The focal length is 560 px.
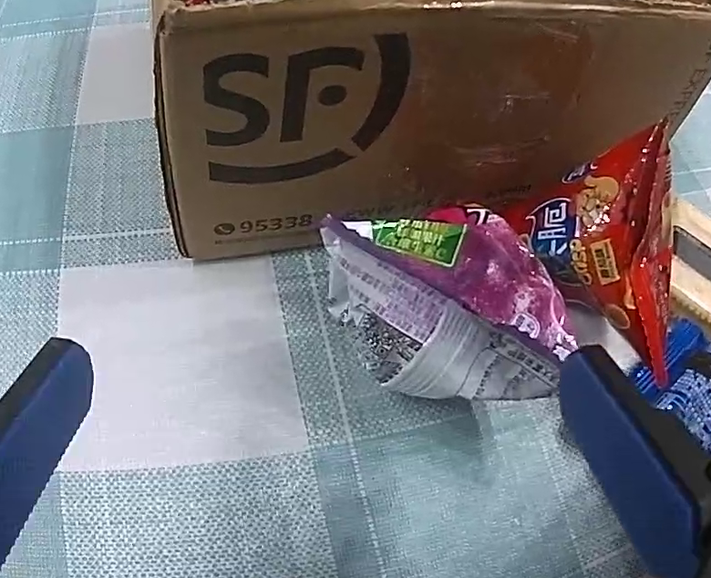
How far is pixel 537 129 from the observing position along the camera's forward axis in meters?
0.224

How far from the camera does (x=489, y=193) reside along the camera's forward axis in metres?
0.258

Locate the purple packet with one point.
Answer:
(488, 287)

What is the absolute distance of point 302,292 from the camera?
269 millimetres

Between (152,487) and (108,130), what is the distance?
205mm

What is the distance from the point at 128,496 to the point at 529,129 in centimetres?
22.6

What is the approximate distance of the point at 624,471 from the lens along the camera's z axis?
0.307 ft

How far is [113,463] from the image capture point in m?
0.214

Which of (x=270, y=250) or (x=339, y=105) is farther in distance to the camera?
(x=270, y=250)

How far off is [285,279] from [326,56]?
0.427 ft

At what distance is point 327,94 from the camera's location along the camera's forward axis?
17.6 cm

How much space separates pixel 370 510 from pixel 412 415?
0.047 m

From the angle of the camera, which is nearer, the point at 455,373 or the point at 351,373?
the point at 455,373

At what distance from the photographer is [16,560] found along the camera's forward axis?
184mm

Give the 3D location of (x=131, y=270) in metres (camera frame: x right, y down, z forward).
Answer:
(-0.109, -0.007, 0.260)

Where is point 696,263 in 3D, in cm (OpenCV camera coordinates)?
(18.8, -0.7, 27.0)

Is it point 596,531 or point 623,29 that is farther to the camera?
point 596,531

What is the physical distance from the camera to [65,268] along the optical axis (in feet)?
0.832

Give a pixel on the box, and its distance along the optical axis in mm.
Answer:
(433, 123), 203 mm
